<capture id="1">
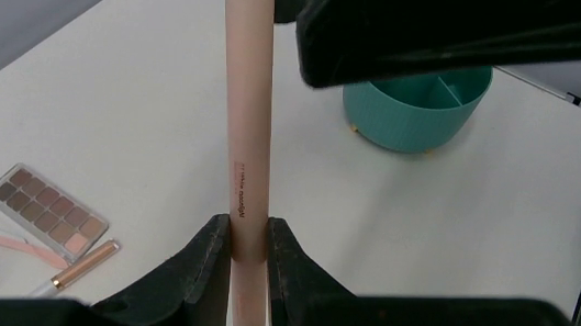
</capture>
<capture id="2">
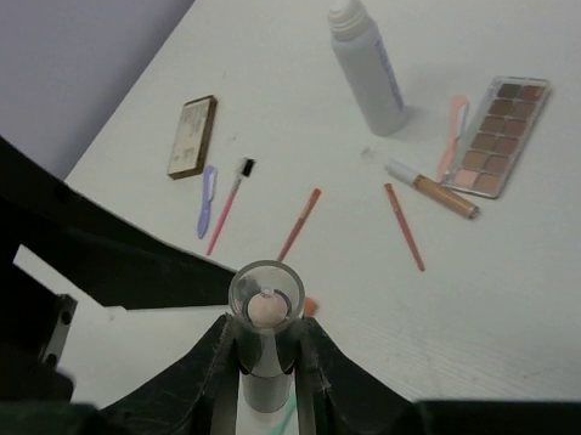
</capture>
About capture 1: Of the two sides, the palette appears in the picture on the left.
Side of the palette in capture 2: right.
